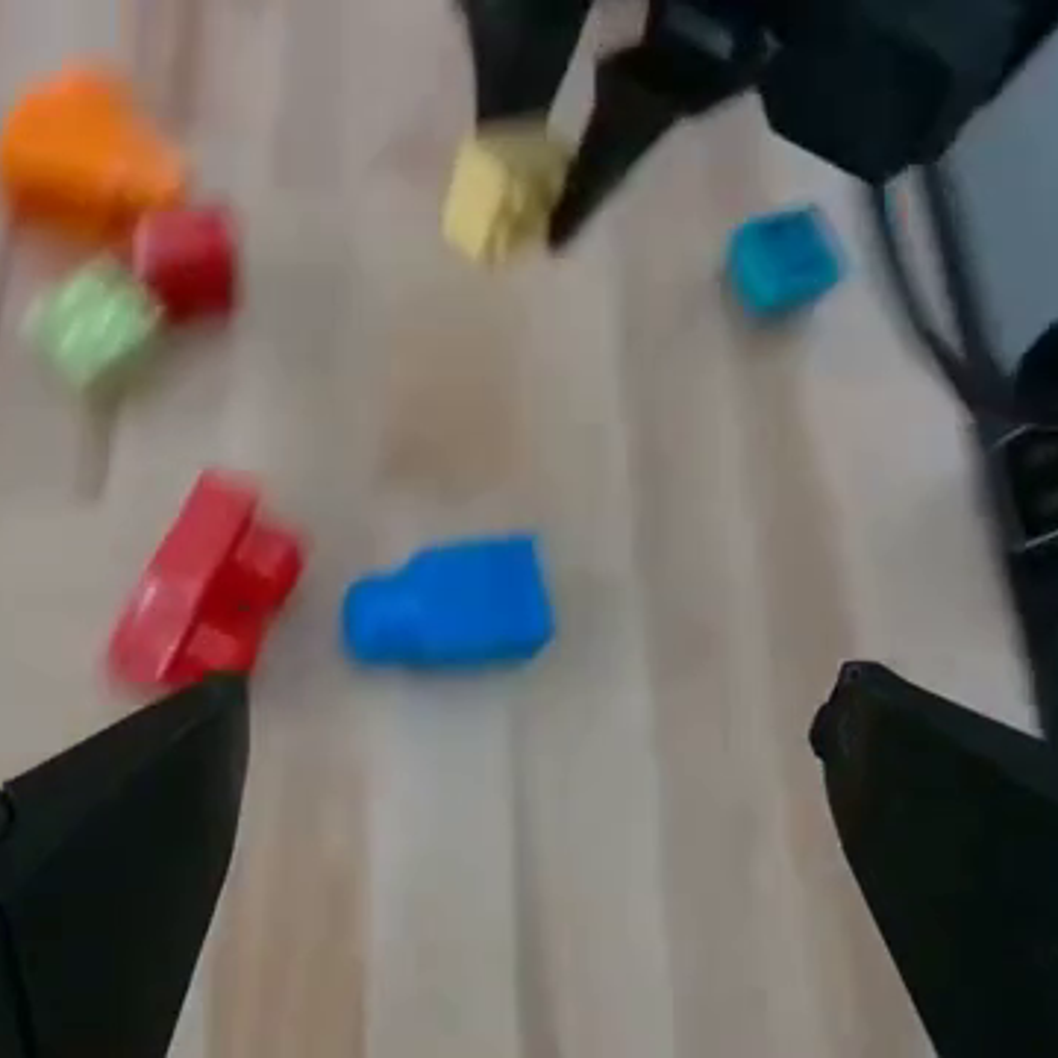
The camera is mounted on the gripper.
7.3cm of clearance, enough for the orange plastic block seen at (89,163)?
Yes
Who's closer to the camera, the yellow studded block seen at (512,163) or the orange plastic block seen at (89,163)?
The yellow studded block
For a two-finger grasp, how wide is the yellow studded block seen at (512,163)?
3.0cm
